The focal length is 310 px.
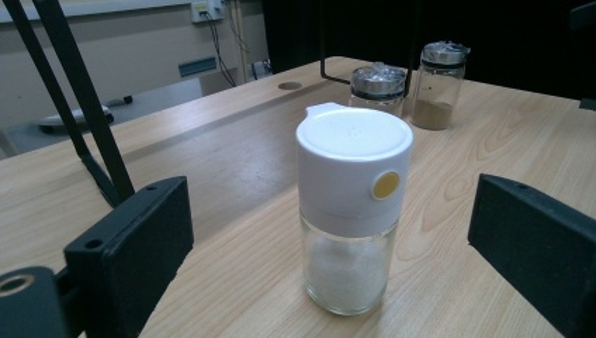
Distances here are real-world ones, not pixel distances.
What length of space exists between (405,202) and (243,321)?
0.216m

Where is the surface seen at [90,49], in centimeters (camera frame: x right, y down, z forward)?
(-93.0, -53.5, 135.8)

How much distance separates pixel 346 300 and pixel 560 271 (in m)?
0.169

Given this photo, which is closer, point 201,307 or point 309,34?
point 201,307

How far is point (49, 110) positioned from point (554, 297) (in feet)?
5.599

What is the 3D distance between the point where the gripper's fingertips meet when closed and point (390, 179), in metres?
0.064

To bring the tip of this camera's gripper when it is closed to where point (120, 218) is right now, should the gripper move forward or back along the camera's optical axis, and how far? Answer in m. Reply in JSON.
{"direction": "back", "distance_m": 0.046}

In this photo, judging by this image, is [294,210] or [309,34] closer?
[294,210]

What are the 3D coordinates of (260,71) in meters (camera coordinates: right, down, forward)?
(-0.241, -0.634, 1.969)

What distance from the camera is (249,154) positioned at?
1.510 feet

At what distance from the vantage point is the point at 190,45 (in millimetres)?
1640

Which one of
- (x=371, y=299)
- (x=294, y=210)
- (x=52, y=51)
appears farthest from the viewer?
(x=52, y=51)

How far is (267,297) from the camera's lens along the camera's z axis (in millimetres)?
253

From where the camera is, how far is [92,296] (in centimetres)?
5.8

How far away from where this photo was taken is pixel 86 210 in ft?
1.184

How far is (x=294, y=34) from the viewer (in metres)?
1.538

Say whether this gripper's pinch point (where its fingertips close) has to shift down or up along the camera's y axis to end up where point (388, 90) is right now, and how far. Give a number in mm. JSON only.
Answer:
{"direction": "up", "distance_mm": 97}

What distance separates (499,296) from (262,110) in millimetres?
481

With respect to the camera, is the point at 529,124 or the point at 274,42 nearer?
the point at 529,124

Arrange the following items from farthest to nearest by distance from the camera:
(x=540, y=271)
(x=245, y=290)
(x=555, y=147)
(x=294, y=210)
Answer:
(x=555, y=147), (x=294, y=210), (x=245, y=290), (x=540, y=271)

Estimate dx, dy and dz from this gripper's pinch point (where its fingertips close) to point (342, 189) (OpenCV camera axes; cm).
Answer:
(1.4, 0.3, 5.2)

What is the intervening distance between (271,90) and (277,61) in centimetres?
109.5

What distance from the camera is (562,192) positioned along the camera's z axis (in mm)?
350

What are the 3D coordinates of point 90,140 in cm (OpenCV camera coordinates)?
(-35.6, -5.0, 52.1)

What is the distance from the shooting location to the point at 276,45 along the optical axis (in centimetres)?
167.1

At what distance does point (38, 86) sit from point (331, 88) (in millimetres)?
1280

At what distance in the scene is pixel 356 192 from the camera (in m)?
0.165
